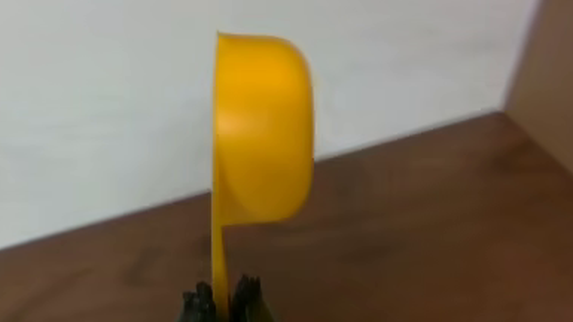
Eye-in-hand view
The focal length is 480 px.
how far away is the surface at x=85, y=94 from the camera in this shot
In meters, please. It's 0.463m away.
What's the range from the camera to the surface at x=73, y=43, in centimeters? The depth is 42.5cm.
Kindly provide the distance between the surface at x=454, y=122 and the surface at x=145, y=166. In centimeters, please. Somewhere around 43.8cm.
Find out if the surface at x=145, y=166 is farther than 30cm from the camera yes
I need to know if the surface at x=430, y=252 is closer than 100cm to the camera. yes
